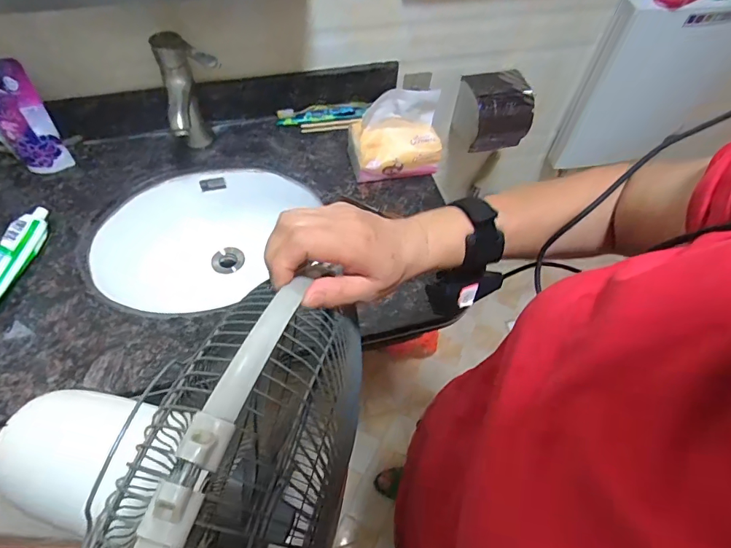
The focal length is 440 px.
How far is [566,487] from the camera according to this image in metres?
0.20

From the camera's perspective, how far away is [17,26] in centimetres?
65.1

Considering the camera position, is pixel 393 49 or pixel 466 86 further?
pixel 466 86

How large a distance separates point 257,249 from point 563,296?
72.2 centimetres

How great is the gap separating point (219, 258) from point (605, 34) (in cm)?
98.2

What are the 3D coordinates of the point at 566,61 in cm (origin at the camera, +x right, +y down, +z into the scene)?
(48.0, -50.7, 104.0)

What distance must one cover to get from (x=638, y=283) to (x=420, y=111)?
0.60 meters

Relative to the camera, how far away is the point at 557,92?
3.608 feet

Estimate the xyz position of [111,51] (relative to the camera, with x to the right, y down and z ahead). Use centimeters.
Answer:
(-40.8, -35.9, 70.3)

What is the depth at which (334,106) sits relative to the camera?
0.90m

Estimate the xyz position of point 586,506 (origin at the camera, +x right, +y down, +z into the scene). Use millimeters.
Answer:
(96, 102, 190)

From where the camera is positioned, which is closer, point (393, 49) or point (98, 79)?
point (98, 79)

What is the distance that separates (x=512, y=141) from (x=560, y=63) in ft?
0.78

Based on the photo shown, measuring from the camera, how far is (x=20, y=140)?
27.91 inches

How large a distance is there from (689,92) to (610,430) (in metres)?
1.33

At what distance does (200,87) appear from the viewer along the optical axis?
0.81m

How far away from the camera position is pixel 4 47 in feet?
2.18

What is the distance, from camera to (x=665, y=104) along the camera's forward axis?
1170mm

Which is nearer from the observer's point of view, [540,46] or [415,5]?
[415,5]

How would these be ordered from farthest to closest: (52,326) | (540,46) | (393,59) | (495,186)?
1. (495,186)
2. (540,46)
3. (393,59)
4. (52,326)

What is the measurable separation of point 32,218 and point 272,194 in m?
0.38

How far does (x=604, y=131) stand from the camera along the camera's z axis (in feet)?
3.98

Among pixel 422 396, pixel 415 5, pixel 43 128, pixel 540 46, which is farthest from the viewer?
pixel 422 396
